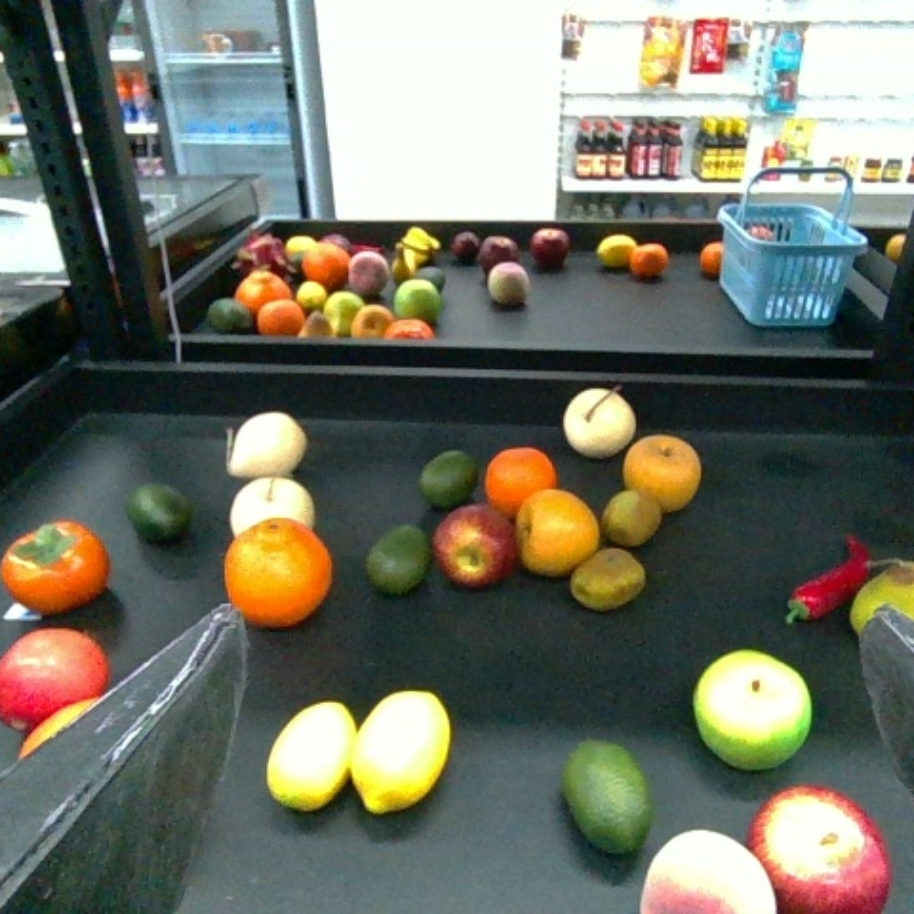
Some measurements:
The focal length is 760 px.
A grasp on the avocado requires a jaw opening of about 0.056 meters.
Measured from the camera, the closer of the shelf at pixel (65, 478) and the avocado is the avocado.
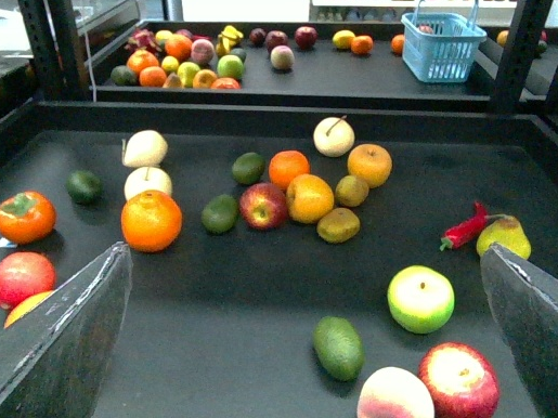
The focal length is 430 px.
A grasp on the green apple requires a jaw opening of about 0.082 meters.
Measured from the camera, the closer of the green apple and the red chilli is the green apple.
